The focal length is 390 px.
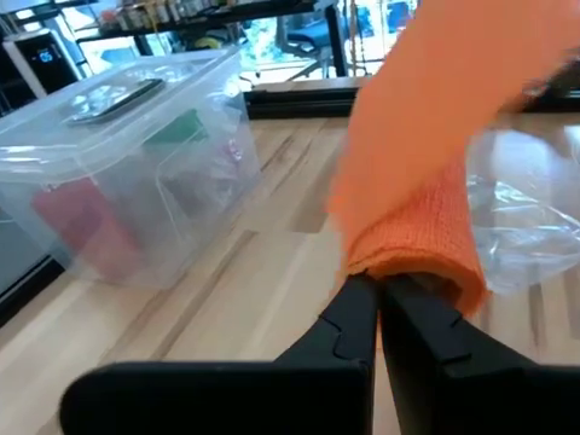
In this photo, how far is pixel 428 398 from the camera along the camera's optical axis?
61 mm

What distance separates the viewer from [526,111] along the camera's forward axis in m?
0.49

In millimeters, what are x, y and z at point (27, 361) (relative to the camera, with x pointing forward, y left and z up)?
(361, 226, -125)

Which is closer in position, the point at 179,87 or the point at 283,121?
the point at 179,87

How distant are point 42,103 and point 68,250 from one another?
15.6 centimetres

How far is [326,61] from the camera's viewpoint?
293.4 cm

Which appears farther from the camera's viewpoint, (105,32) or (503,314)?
(105,32)

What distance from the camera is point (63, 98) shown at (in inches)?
17.06

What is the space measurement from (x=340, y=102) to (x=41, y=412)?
0.54 meters

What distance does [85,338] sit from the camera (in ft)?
1.20

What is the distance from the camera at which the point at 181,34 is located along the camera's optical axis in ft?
9.95

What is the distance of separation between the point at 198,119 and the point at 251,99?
35.6 centimetres

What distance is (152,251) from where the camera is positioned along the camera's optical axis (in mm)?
386

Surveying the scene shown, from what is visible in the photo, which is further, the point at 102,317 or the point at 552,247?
the point at 102,317

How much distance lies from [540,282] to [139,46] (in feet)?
9.00

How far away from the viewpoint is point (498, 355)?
57 mm

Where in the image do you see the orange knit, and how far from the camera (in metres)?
(418, 236), 0.098 metres

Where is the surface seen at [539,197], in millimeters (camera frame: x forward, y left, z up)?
(361, -247, 20)
